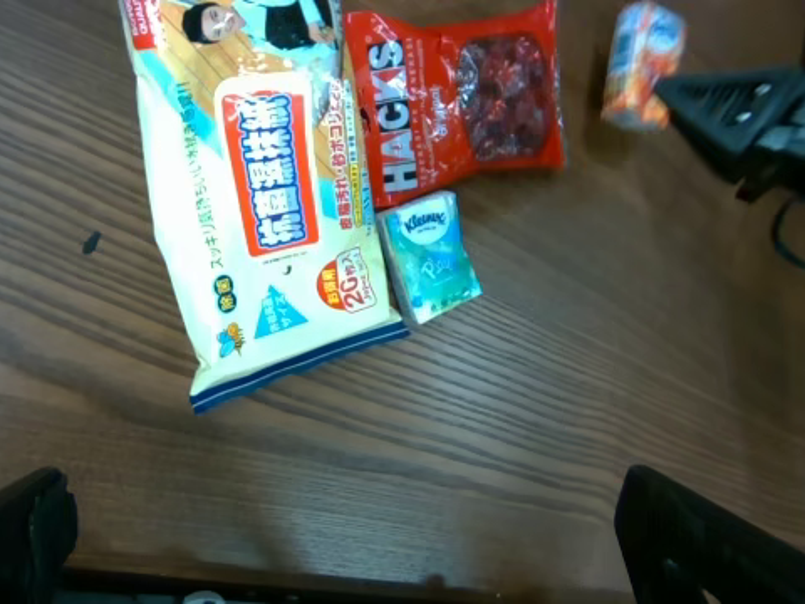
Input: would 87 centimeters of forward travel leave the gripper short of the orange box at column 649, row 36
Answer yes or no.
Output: No
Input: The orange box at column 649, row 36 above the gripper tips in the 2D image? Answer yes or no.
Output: Yes
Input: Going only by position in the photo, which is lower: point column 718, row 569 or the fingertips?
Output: Point column 718, row 569
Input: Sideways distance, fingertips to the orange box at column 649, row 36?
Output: Right 21.5 centimeters
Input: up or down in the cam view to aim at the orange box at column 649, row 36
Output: Up
